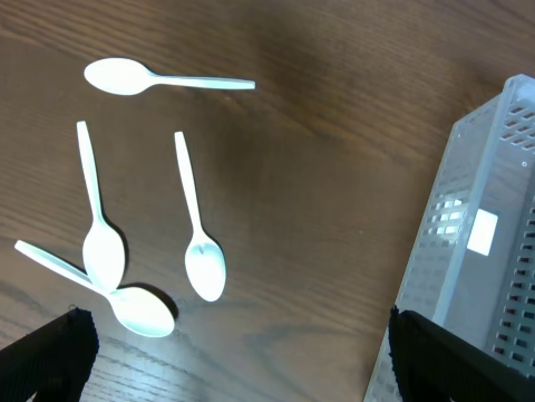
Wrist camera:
How much space is there between your fingertips and the slim white plastic spoon at pixel (143, 314) in inches?
10.5
L/R offset to the white spoon handle at pixel (84, 137) from the tips in inches? Count right as positive.
-6.1
Estimate the camera's range to the white spoon handle at pixel (84, 137). Give it in inches.
14.1
